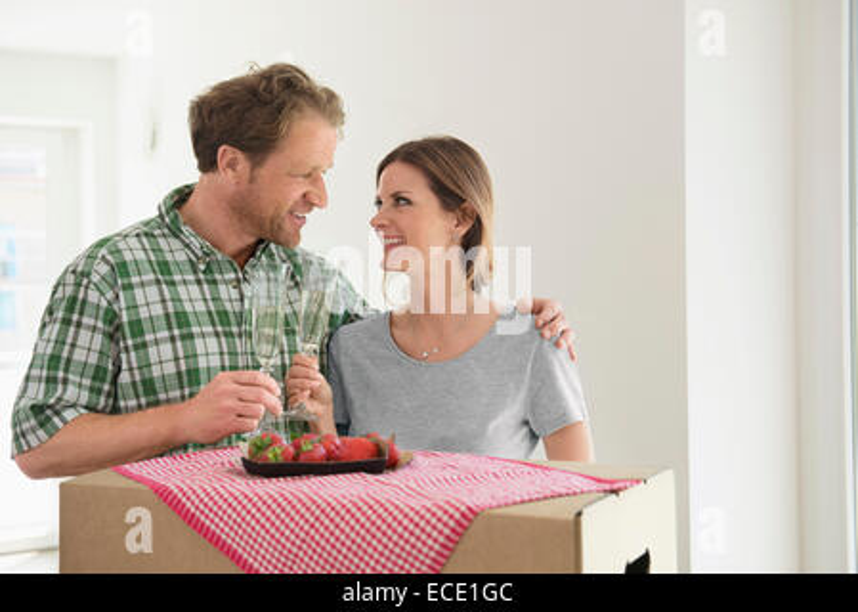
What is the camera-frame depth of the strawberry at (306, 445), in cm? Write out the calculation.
Edge pixels: (293, 447), (319, 437)
Physical span across the line of sight: about 2.7 cm
Apparent span = sqrt((319 - 293)^2 + (447 - 437)^2) = 28 px
Focal length: about 960 px
Depth = focal length * physical span / apparent span = 960 * 2.7 / 28 = 92.6 cm
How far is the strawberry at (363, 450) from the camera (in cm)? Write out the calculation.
Edge pixels: (338, 448), (380, 448)
Physical span across the line of sight: about 4.1 cm
Apparent span = 380 - 338 = 42 px
Depth = focal length * physical span / apparent span = 960 * 4.1 / 42 = 93.7 cm
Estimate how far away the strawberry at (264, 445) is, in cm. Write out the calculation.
Edge pixels: (245, 455), (281, 436)
Physical span across the line of sight: about 4.0 cm
Apparent span = sqrt((281 - 245)^2 + (455 - 436)^2) = 41 px
Depth = focal length * physical span / apparent span = 960 * 4.0 / 41 = 93.7 cm
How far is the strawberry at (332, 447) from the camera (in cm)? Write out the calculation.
Edge pixels: (330, 434), (330, 461)
Physical span across the line of sight: about 2.7 cm
Apparent span = 461 - 434 = 27 px
Depth = focal length * physical span / apparent span = 960 * 2.7 / 27 = 96.0 cm
